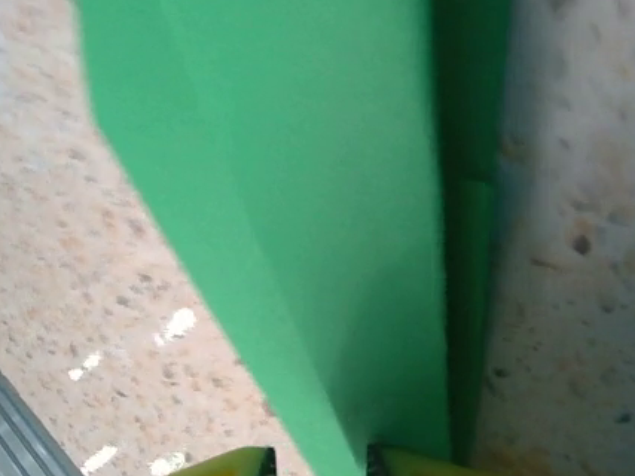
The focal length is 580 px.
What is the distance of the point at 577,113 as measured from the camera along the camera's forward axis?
6.4 cm

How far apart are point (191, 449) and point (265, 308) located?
6.7cm

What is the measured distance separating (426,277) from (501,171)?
0.056 feet

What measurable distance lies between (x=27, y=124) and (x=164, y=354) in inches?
3.05

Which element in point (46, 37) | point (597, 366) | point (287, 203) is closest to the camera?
point (597, 366)

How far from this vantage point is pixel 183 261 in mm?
122

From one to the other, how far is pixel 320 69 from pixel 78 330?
0.138 metres

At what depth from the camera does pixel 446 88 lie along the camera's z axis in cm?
7.1

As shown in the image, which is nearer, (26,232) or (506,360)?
(506,360)

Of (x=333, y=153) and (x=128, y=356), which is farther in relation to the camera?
(x=128, y=356)

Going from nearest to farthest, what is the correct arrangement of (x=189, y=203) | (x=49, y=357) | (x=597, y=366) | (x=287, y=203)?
(x=597, y=366) < (x=287, y=203) < (x=189, y=203) < (x=49, y=357)

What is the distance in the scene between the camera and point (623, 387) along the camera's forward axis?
2.70 inches

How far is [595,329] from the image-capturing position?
0.069 meters

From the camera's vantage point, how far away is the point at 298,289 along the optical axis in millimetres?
97

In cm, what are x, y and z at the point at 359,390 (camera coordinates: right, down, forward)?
(0.7, 2.5, 9.4)

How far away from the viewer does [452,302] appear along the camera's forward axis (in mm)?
80

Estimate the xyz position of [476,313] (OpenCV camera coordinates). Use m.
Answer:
(0.021, 0.010, 0.078)

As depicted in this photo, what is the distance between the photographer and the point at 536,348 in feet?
0.246

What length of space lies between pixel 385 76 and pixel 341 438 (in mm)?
62

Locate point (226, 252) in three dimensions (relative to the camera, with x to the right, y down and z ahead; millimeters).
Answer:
(-17, 3, 110)

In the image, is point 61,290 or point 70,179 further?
point 61,290

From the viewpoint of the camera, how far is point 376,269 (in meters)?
0.084

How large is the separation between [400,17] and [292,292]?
0.047 metres
